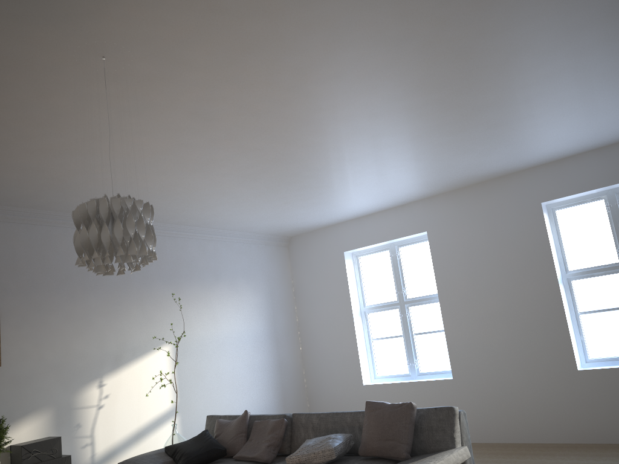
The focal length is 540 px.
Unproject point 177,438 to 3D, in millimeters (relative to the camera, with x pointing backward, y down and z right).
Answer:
(-5113, 1888, -1260)

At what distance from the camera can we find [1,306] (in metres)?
4.48

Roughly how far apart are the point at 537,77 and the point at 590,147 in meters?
2.12

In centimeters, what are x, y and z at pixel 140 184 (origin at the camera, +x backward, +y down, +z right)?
(-451, -47, -142)

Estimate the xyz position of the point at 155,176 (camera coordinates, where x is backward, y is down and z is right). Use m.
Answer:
(-4.35, -0.52, -1.25)

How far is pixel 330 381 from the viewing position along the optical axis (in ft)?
23.1

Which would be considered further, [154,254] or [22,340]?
[22,340]

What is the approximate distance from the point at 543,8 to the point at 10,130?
3057 millimetres

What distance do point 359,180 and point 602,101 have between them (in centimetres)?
216

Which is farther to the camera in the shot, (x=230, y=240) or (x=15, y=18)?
(x=230, y=240)

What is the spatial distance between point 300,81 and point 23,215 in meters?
3.05

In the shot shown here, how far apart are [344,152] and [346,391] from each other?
3.65 metres

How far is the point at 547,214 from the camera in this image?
5.70 m

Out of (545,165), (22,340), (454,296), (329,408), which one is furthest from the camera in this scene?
(329,408)

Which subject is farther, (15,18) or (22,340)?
(22,340)

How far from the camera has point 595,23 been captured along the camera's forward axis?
9.51 ft

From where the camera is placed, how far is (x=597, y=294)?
543 cm

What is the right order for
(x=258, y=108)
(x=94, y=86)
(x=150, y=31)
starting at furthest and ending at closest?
(x=258, y=108) > (x=94, y=86) > (x=150, y=31)

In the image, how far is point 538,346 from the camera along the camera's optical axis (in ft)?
18.0

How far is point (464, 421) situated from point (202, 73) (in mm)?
2891

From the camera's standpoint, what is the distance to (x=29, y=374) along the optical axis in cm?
454

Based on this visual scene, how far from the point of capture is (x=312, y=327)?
729cm

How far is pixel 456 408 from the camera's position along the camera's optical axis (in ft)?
12.2
